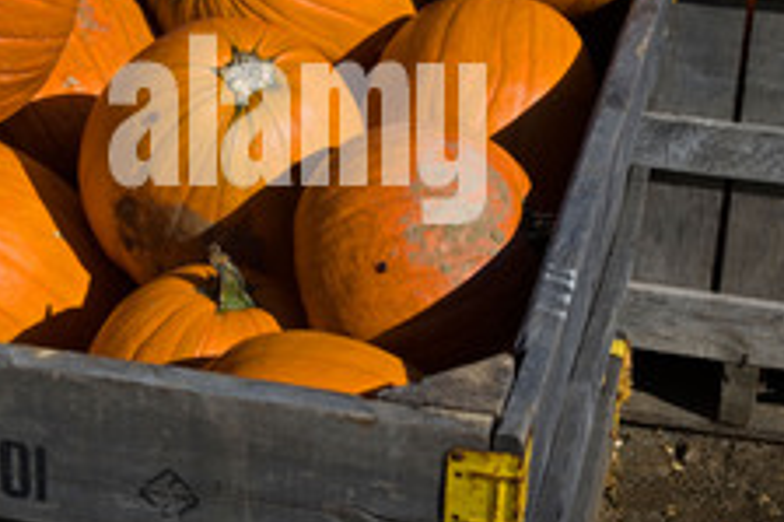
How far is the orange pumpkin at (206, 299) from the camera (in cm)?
238.9
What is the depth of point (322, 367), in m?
2.155
